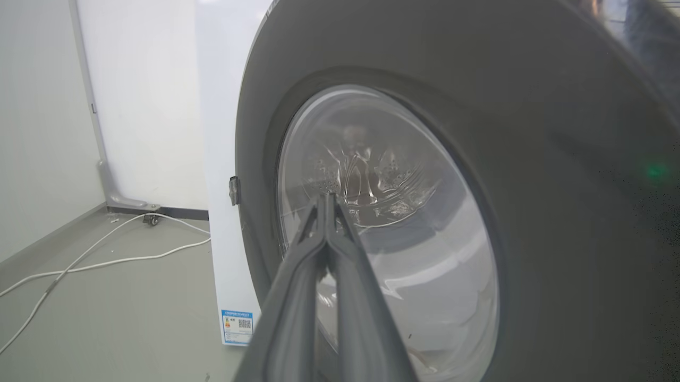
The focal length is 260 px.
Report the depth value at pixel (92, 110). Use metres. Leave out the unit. 0.929
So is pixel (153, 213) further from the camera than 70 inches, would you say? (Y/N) N.
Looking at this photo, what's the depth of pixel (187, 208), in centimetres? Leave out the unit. 113.1
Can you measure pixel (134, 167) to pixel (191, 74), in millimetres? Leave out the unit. 473
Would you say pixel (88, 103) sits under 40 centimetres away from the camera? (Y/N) N.
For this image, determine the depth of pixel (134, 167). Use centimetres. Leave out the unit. 104.6
